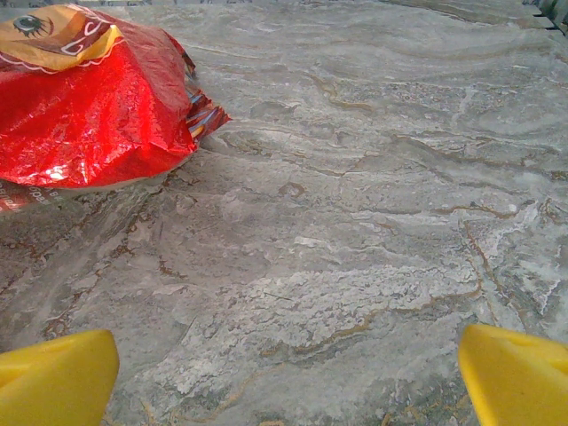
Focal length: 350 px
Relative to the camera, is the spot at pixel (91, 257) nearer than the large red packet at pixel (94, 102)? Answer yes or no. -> No
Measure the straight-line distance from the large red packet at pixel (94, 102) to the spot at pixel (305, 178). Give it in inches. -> It's about 4.7 in.
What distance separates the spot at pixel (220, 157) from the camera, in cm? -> Around 22.2 cm.
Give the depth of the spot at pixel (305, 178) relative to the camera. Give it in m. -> Approximately 0.209 m.
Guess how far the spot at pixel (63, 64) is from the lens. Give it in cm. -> The spot at pixel (63, 64) sits about 11.9 cm away.
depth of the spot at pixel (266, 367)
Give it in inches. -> That's 5.7 in.
